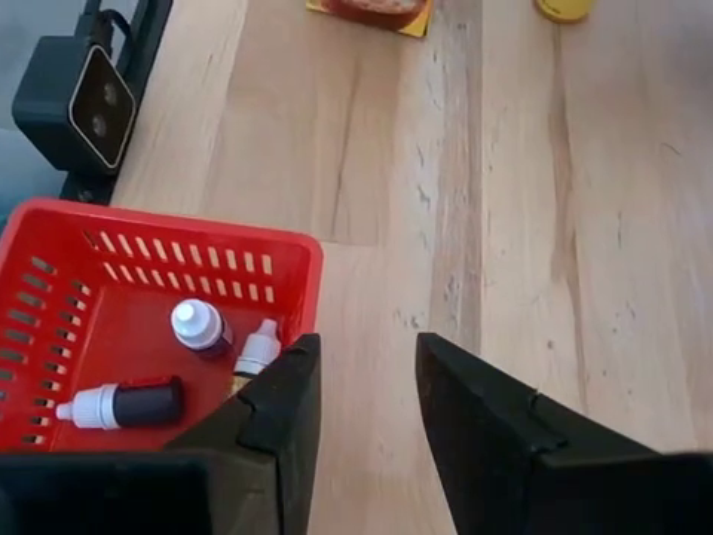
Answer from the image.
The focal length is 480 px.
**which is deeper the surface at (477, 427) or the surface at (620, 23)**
The surface at (620, 23).

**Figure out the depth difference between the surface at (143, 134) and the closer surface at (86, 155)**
1.5in.

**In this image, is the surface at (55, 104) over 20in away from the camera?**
No.

